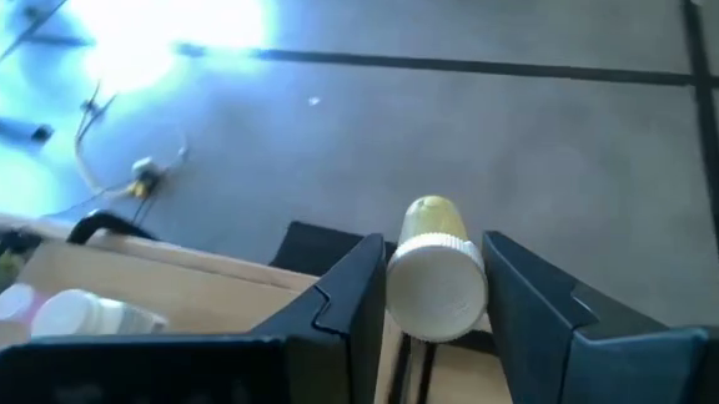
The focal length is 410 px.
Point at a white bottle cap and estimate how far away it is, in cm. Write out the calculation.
Location: (68, 317)
Endpoints: (37, 313), (100, 311)
Size in the image = sqrt((100 - 37)**2 + (313 - 311)**2) = 63 px
Physical size ~ 4.2 cm
Depth = focal length * physical size / size in the image = 410 * 4.2 / 63 = 27.3 cm
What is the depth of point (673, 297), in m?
1.23
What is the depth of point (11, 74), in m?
2.35
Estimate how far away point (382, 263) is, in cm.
8.8
